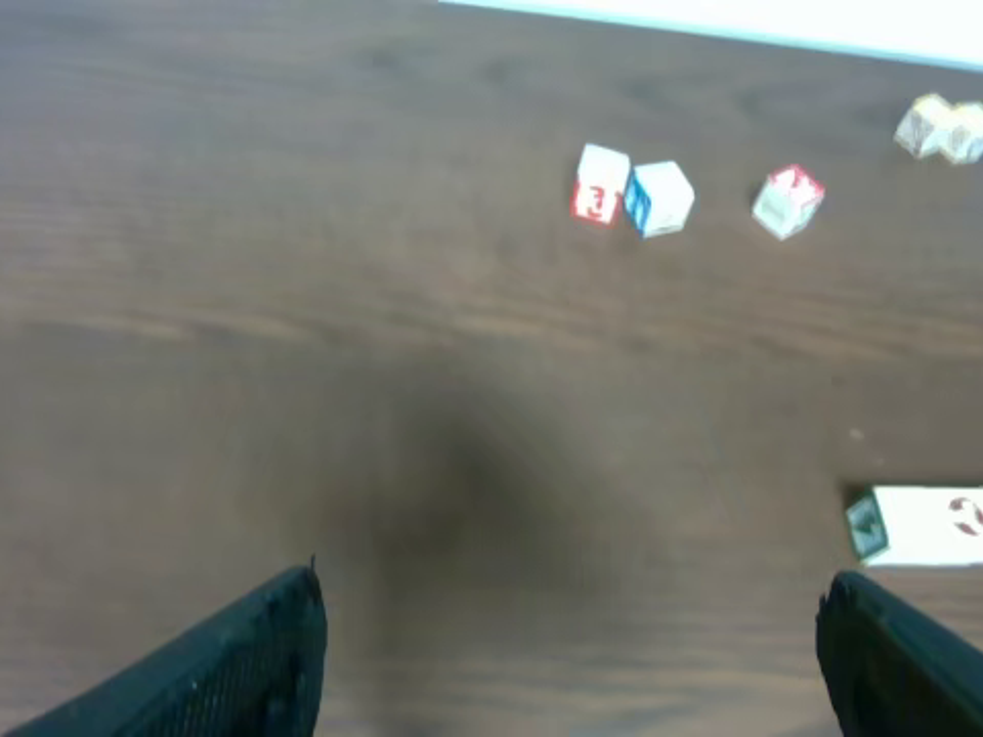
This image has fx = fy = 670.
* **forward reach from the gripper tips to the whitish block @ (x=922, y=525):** 17.5 cm.
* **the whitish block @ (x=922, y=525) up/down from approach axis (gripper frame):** Down: 12.8 cm.
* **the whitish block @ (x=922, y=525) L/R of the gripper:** Right.
